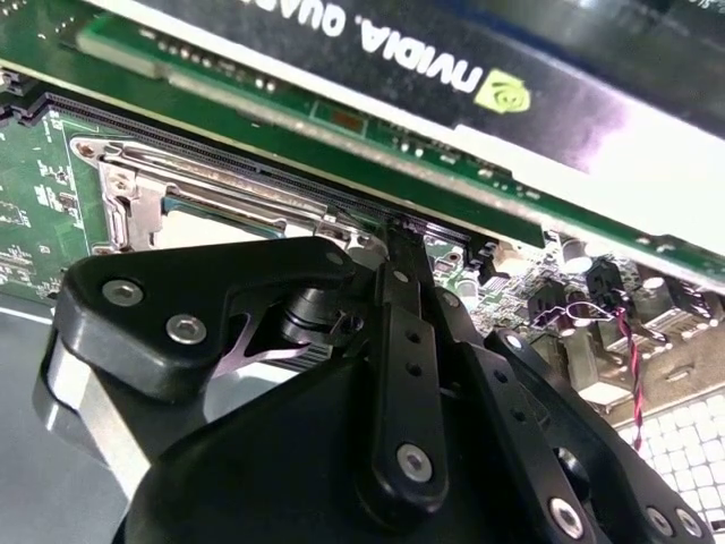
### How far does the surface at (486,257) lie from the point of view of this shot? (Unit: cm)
14.0 cm.

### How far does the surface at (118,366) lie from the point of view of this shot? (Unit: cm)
6.8 cm.

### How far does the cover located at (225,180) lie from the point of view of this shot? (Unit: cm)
14.2 cm.

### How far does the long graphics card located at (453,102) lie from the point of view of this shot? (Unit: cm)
4.1 cm.

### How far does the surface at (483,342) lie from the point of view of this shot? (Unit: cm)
11.7 cm.

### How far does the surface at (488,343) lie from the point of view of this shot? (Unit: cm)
12.0 cm.

